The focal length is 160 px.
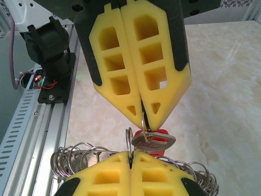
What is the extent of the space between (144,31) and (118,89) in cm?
3.2

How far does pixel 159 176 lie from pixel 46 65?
0.397m

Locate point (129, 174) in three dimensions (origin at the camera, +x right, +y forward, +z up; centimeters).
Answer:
(0.0, 6.6, -3.1)

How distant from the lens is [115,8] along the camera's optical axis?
73 mm

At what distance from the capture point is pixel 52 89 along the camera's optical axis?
404mm

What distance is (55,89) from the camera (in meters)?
0.403

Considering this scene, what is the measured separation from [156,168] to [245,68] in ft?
1.716

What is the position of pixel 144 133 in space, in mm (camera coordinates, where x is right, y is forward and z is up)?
(8, 92, -19)

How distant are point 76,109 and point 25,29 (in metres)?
0.188

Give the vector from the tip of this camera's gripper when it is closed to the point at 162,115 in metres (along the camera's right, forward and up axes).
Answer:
(0.015, -0.012, 0.027)

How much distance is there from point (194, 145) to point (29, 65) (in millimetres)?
505

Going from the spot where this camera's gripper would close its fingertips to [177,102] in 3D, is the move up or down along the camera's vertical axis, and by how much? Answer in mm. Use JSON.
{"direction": "up", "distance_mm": 34}

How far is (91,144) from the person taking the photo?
0.314 metres

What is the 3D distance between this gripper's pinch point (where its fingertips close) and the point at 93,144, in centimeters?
24.2

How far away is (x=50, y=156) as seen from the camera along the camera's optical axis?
11.95 inches

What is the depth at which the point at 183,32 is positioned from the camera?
0.219 feet

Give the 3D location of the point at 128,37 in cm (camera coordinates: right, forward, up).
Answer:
(-0.1, 7.5, 2.9)

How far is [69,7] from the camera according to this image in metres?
0.093

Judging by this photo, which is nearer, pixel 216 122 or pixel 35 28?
pixel 35 28

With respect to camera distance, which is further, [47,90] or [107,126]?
[47,90]

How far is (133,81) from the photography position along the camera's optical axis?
0.081m

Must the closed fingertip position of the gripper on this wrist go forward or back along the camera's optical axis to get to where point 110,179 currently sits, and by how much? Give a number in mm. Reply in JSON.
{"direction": "back", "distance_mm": 21}

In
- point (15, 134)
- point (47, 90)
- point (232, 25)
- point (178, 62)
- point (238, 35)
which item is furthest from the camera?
point (232, 25)

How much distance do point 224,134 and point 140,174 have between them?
32.7cm

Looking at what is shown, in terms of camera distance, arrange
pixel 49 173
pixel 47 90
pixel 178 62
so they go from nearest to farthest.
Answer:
pixel 178 62 < pixel 49 173 < pixel 47 90

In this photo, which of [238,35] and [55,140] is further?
[238,35]

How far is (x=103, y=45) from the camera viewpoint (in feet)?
0.269
